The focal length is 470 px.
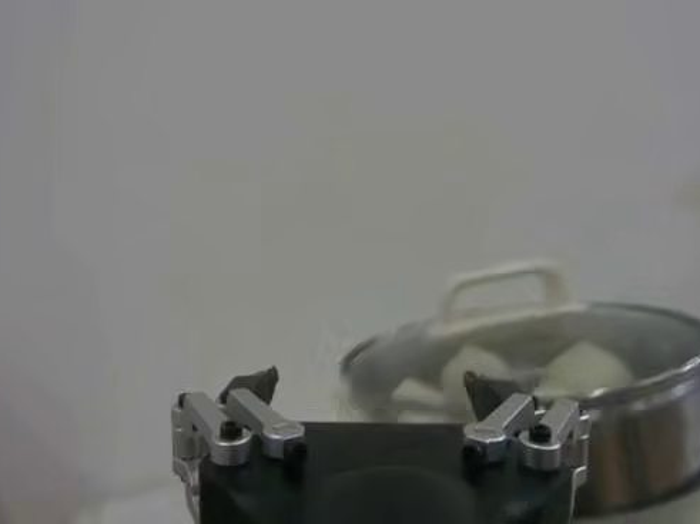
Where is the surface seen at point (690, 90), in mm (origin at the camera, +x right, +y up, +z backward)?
(533, 268, -722)

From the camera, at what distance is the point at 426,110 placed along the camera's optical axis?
2.318ft

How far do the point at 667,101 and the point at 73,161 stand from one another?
2.911ft

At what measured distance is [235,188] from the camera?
68.4 cm

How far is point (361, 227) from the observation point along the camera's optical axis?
0.716 m

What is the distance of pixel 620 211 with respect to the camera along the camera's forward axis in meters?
0.736

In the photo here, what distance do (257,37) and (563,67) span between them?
45.9cm

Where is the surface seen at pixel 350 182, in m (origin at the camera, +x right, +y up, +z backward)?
(0.000, 0.119, -0.707)

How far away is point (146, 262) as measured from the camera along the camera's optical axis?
26.52 inches

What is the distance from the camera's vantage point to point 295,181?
696 mm

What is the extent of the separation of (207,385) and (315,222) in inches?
11.56

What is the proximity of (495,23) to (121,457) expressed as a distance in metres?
0.857

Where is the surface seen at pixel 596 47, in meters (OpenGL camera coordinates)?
(0.375, 0.326, -0.705)

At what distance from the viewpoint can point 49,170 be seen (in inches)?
25.32

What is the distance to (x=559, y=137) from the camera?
0.719 meters

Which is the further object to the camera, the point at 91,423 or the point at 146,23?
the point at 91,423

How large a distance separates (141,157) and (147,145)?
18mm

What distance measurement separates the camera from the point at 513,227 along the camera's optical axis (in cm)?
73.0

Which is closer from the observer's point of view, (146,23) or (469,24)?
(146,23)

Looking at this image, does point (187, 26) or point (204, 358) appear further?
point (204, 358)

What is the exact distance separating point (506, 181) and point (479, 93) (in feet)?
0.460
